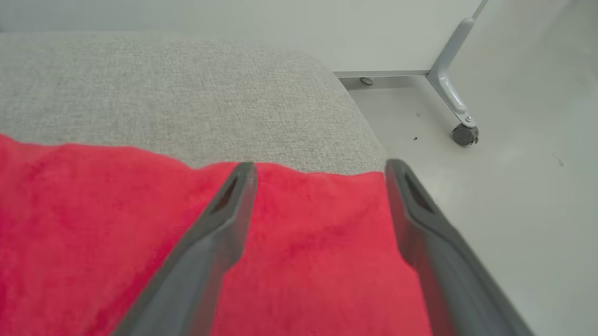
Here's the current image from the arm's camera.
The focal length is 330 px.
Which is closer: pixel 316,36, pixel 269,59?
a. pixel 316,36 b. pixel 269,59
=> b.
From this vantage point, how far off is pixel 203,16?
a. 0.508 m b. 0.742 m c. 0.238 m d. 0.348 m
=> a.
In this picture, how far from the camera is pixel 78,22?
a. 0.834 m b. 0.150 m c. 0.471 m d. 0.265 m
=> c.
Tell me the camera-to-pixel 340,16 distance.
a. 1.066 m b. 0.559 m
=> b.
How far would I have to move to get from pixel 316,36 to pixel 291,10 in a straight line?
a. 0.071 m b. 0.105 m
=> a.
